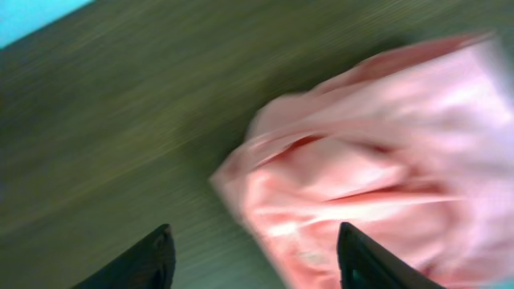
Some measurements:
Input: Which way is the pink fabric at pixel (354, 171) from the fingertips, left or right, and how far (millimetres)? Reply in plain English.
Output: Around 55 millimetres right.
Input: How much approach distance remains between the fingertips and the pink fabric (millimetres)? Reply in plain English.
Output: Something like 53 millimetres.
